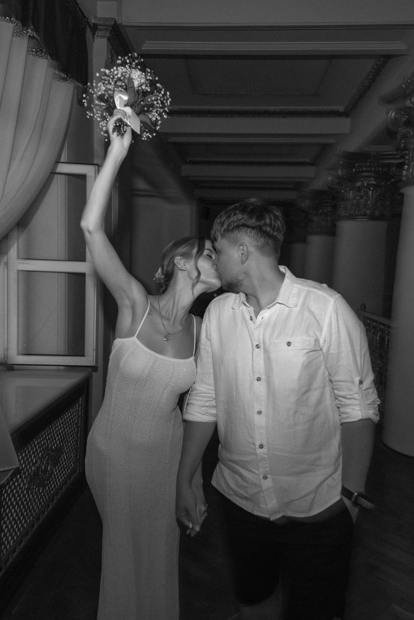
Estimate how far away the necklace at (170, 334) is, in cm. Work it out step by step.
Opposite edges: (158, 295), (167, 341)
Physical size ≈ 15.4 cm
Size in the image = √((167 − 158)² + (341 − 295)²) = 47 px
Focal length ≈ 480 px
Depth = focal length × physical size ÷ size in the image = 480 × 15.4 ÷ 47 = 157.3 cm
